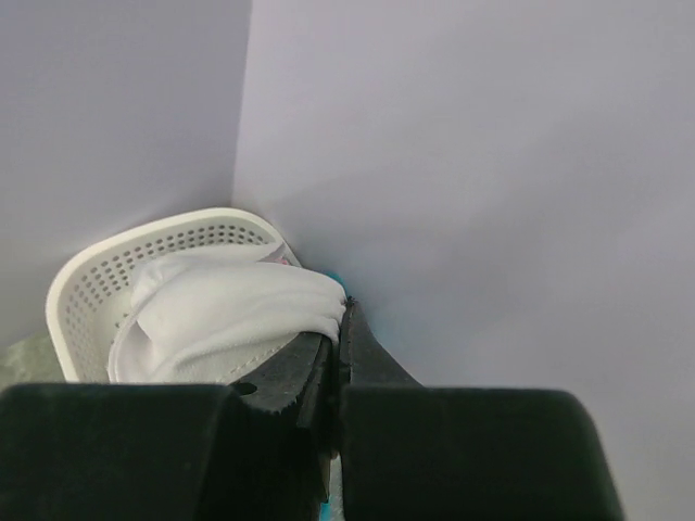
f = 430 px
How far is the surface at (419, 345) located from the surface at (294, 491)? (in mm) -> 350 mm
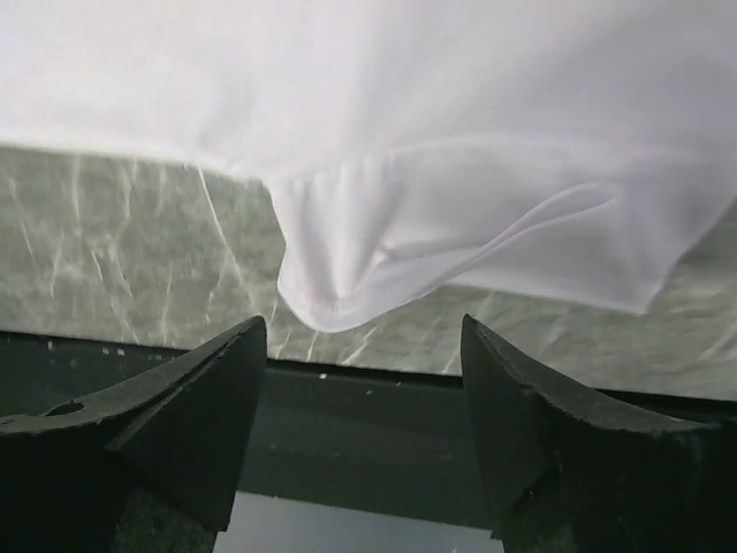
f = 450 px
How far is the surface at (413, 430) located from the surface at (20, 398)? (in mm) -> 282 mm
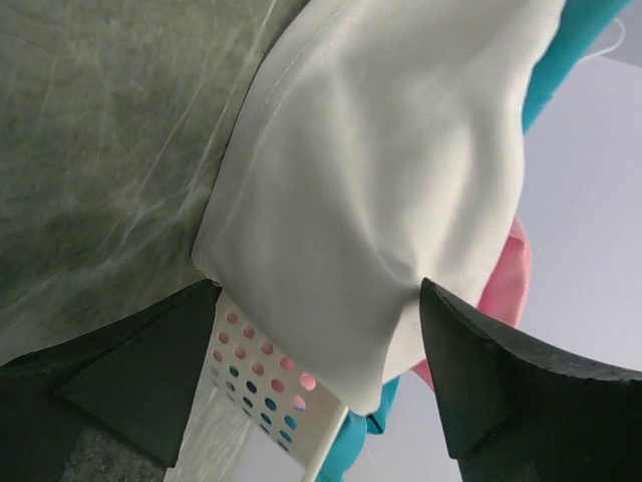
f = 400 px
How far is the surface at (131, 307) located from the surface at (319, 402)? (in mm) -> 85 mm
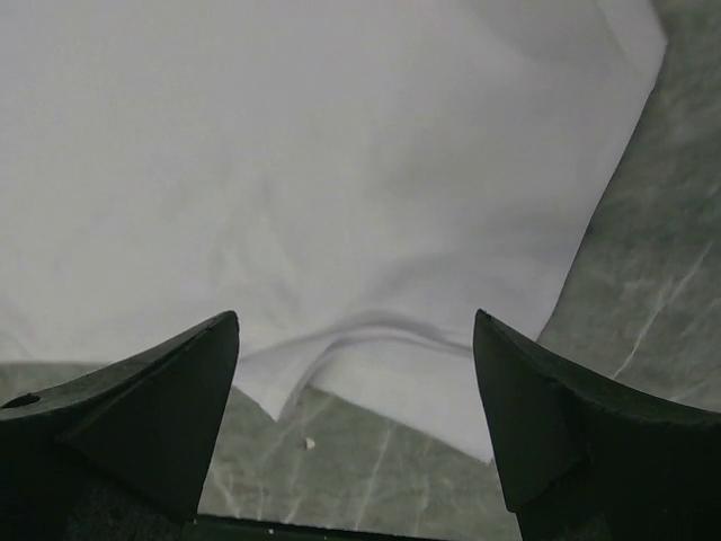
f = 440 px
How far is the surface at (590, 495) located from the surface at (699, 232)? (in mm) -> 175 mm
